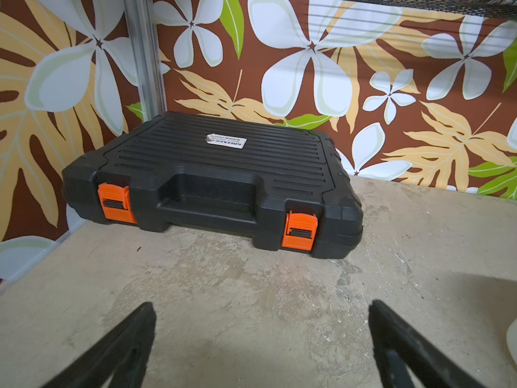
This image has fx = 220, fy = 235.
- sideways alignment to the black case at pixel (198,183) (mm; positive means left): 84
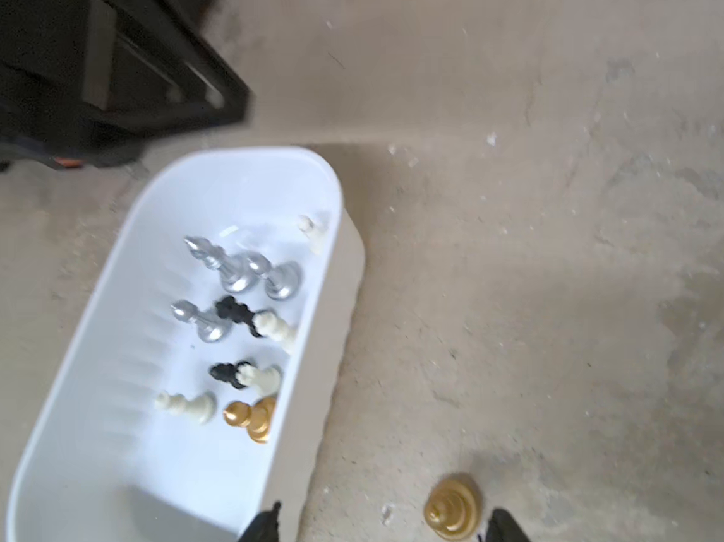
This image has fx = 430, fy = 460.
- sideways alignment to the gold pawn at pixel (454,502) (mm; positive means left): -35
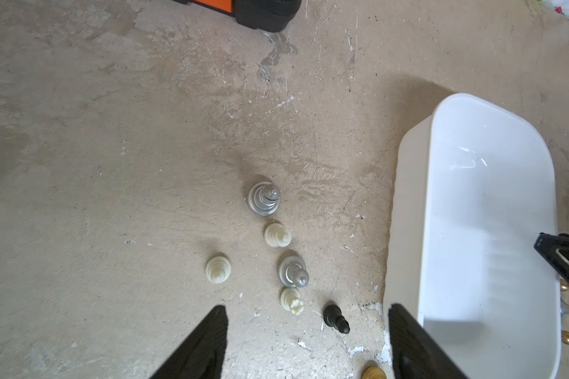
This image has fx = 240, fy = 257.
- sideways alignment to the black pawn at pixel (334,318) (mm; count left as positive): -21
